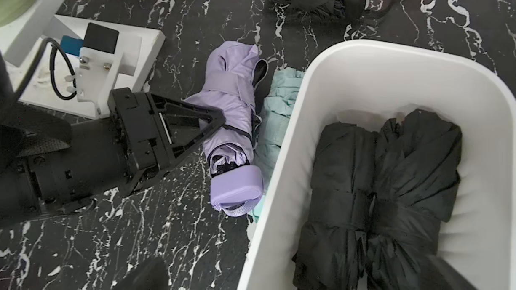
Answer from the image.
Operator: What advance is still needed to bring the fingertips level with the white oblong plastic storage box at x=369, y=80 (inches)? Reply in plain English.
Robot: Depth-wise, along the approach, the white oblong plastic storage box at x=369, y=80 lies in front of the fingers by 7.9 inches.
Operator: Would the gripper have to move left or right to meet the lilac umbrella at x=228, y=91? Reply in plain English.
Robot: Aligning the TCP with the lilac umbrella at x=228, y=91 requires a shift to the left.
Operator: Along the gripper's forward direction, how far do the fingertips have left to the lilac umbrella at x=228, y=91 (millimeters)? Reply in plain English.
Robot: Counting only the direction the gripper points, the lilac umbrella at x=228, y=91 is ahead of the jaw tips by 236 millimeters.
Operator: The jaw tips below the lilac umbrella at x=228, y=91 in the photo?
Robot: Yes.
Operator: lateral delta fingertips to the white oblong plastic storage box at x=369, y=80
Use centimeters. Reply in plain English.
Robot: With respect to the gripper tips, the lateral displacement of the white oblong plastic storage box at x=369, y=80 is 7.2 centimeters right.
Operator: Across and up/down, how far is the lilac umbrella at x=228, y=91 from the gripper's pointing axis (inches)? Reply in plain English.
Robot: In the gripper's own frame, pointing the fingers straight at the lilac umbrella at x=228, y=91 calls for a shift of 3.0 inches left and 1.5 inches down.
